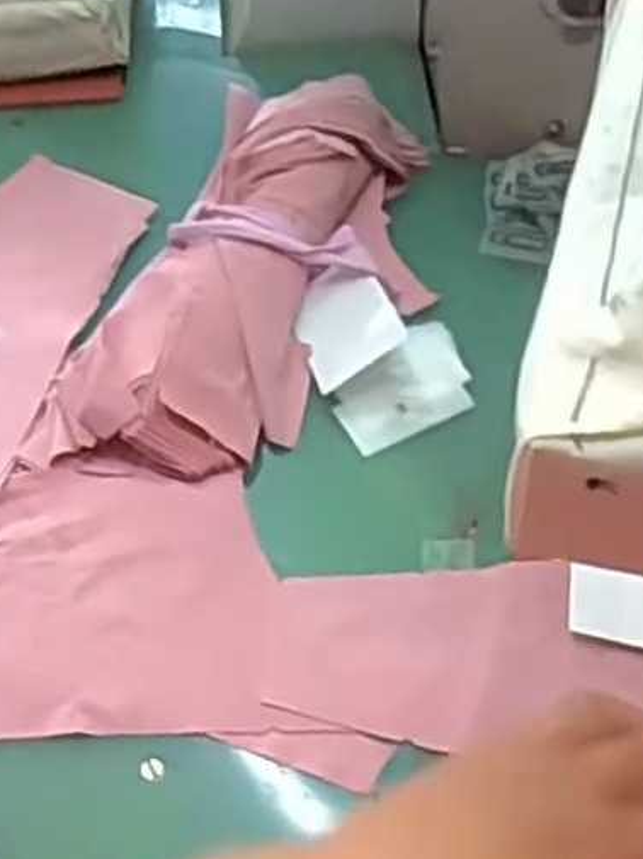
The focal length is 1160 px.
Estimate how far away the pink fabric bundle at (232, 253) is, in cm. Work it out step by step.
Endpoints: (368, 86), (139, 462)
Actual size ≈ 17.7 cm
Size in the image = √((368 − 139)² + (462 − 86)²) = 440 px
Distance from the camera = focal length × actual size ÷ size in the image = 1160 × 17.7 ÷ 440 = 46.7 cm
